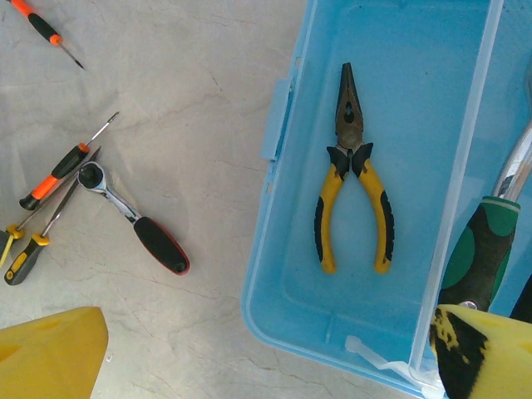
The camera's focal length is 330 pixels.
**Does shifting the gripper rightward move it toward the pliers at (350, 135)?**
Yes

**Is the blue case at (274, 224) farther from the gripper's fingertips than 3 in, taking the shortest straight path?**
Yes

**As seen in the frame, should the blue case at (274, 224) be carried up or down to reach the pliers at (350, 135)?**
up

